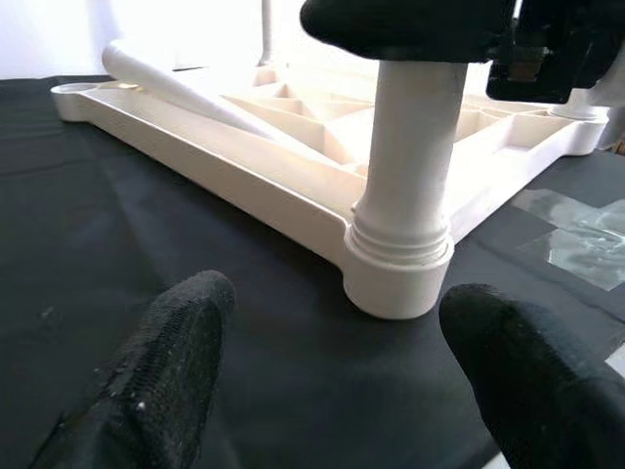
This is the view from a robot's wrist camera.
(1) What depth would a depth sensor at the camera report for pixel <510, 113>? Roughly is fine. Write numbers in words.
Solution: four hundred twenty-six millimetres
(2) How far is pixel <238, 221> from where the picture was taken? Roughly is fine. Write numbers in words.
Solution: two hundred sixty-eight millimetres
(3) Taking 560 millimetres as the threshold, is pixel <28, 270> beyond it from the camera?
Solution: nope
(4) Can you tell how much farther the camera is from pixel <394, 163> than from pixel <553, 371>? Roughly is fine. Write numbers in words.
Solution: eighty-seven millimetres
